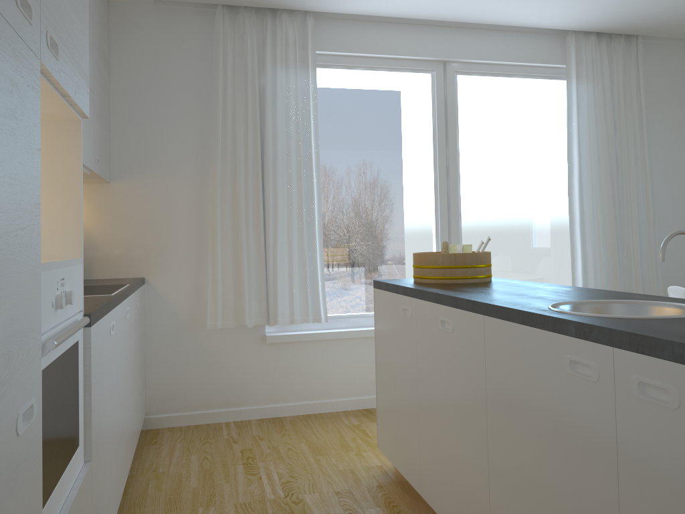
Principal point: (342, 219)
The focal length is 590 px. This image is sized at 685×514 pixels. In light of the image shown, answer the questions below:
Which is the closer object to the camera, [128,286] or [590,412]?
[590,412]

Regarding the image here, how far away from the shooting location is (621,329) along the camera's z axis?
4.21ft

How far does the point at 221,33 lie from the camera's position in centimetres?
386

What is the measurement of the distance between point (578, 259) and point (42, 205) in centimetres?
378

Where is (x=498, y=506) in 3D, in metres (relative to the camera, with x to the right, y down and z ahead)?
(0.48, 0.88, 1.81)

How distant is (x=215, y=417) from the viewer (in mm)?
3812

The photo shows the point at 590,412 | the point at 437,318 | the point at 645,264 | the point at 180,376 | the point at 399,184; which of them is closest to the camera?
the point at 590,412

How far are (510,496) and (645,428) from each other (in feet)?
2.19

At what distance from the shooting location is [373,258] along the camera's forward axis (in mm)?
4219

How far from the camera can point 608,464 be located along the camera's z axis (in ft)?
4.33

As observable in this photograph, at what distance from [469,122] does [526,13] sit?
2.77 ft

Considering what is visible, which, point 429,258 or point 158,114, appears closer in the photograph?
point 429,258

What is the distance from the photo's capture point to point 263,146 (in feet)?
12.9

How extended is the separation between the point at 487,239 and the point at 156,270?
208 cm

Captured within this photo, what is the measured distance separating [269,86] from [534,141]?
2.09 m

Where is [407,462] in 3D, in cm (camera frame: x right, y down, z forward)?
(28, 106, 258)

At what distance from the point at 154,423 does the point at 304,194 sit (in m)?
1.74

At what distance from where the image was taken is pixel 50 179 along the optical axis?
1.78m

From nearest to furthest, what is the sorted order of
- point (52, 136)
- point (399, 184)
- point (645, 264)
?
point (52, 136), point (399, 184), point (645, 264)

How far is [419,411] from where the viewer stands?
2.44 metres

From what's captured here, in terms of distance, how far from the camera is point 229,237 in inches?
150

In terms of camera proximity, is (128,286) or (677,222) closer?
(128,286)

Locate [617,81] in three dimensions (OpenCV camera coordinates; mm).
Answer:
(2133, -1071, 4588)
